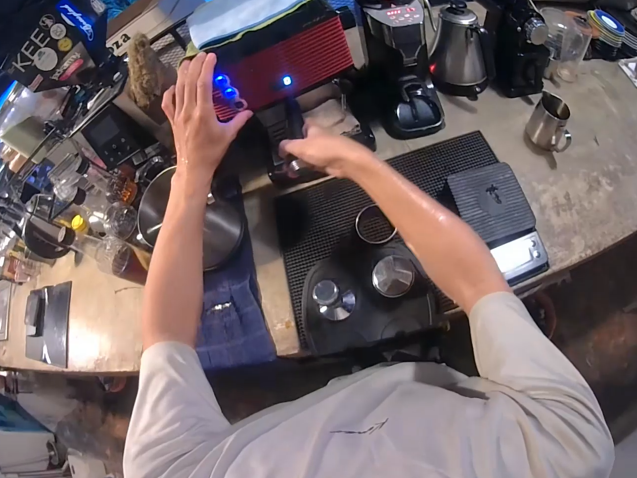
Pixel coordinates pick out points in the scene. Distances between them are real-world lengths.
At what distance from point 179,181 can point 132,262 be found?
0.24 metres

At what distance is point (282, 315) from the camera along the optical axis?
0.51 m

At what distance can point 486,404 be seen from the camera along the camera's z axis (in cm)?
19.8

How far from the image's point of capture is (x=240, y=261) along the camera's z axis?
0.57m

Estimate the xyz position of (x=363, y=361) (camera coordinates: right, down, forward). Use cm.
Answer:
(20.0, 52.9, 123.5)

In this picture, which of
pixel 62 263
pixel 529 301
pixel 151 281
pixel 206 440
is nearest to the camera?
pixel 206 440

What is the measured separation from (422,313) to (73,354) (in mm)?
944

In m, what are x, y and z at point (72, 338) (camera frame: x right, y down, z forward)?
(-0.738, 0.305, 0.663)

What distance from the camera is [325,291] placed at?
1.361 ft

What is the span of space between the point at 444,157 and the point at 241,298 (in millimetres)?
459

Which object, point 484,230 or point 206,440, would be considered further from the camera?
point 484,230

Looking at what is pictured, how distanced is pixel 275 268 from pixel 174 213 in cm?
23.6

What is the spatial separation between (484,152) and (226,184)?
21.26 inches

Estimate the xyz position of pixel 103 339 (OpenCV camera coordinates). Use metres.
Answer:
(-0.560, 0.268, 0.620)

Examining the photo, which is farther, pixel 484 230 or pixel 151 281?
pixel 484 230

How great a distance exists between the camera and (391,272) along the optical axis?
0.44 meters

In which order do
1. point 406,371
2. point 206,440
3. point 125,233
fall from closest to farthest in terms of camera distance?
point 206,440
point 406,371
point 125,233

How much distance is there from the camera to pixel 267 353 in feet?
1.60

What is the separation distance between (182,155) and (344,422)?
37.1 centimetres

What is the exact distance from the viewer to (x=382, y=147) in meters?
0.57

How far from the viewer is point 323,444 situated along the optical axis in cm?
21.0

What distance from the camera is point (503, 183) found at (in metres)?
0.43

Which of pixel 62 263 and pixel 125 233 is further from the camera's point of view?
pixel 62 263
